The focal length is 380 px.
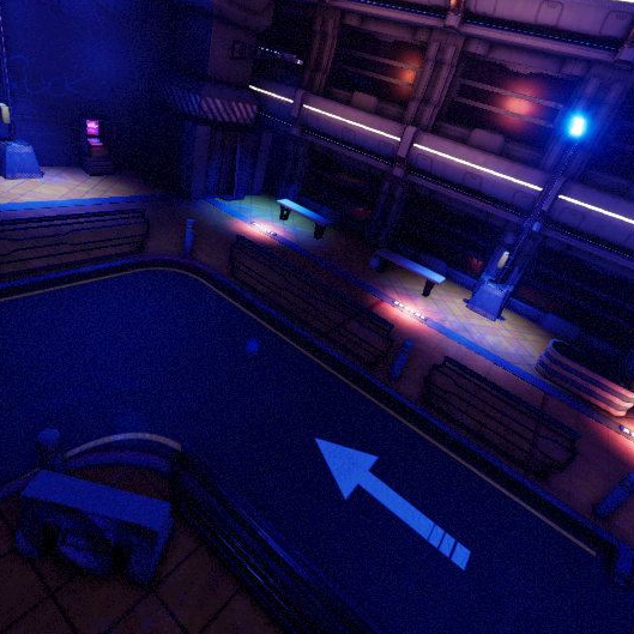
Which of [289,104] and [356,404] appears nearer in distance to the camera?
[356,404]

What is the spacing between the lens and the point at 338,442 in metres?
7.09

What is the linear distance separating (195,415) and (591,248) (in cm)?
1192

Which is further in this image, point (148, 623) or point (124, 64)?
point (124, 64)

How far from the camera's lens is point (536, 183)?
11350 millimetres

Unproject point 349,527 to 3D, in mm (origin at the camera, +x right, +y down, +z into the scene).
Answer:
(486, 3102, 5830)

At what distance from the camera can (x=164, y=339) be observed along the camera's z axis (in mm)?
8169

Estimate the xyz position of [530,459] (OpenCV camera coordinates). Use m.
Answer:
(4.26, 2.82, 7.73)

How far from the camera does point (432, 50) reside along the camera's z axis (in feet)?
40.7

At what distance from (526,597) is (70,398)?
7581 millimetres

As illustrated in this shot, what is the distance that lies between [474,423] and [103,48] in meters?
16.8

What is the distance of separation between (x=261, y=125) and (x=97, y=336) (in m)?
14.0

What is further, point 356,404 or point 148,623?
point 356,404

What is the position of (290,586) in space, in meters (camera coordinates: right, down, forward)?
(-0.31, 3.26, 4.83)

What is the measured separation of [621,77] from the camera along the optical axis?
33.0ft

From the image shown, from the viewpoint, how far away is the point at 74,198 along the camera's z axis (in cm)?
1228

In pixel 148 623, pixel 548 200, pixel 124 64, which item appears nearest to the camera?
pixel 148 623

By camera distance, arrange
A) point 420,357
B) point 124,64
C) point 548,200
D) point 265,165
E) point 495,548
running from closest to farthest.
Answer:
1. point 495,548
2. point 420,357
3. point 548,200
4. point 124,64
5. point 265,165

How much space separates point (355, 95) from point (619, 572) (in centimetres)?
1562

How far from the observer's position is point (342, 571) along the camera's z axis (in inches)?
209

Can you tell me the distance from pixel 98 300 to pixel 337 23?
13319 mm

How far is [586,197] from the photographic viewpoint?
10776mm

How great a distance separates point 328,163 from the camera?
1662 cm
